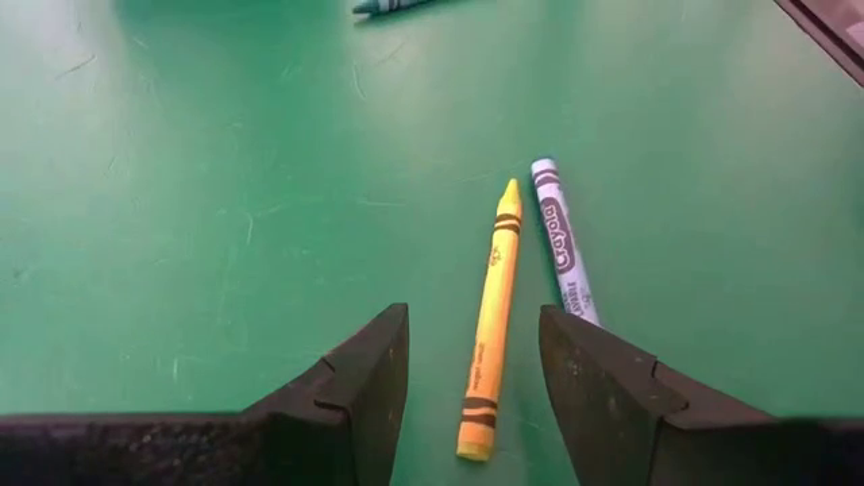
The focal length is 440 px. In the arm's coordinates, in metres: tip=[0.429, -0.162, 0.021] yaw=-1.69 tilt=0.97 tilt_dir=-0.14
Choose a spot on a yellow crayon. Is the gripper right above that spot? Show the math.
Yellow crayon: at (489, 321)
Where the gripper would land: (471, 343)
Gap right in the picture: about 0.005 m
Gap up in the picture: about 0.006 m
Picture right, in the arm's axes = (cos(yaw), sin(yaw)) = (cos(-1.69), sin(-1.69)) = (-0.119, -0.993)
Picture up, in the arm's axes = (-sin(yaw), cos(yaw)) = (0.993, -0.119)
Move = gap right * picture right + gap up * picture up = 0.005 * (-0.119, -0.993) + 0.006 * (0.993, -0.119) = (0.005, -0.006) m
New position = tip + move = (0.429, -0.162) + (0.005, -0.006) = (0.434, -0.168) m
Length of the move = sqrt(0.005^2 + (-0.006)^2) = 0.008 m
Lined up (within 0.02 m)? 0.008 < 0.02, so yes
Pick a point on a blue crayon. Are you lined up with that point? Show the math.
Blue crayon: at (563, 243)
Where the gripper would land: (471, 343)
Gap right in the picture: about 0.030 m
Gap up in the picture: about 0.033 m
Picture right, in the arm's axes = (cos(yaw), sin(yaw)) = (cos(-1.69), sin(-1.69)) = (-0.119, -0.993)
Picture up, in the arm's axes = (-sin(yaw), cos(yaw)) = (0.993, -0.119)
Move = gap right * picture right + gap up * picture up = 0.030 * (-0.119, -0.993) + 0.033 * (0.993, -0.119) = (0.029, -0.034) m
New position = tip + move = (0.429, -0.162) + (0.029, -0.034) = (0.458, -0.196) m
Length of the move = sqrt(0.029^2 + (-0.034)^2) = 0.045 m
Lined up (within 0.02 m)? 0.045 >= 0.02, so no
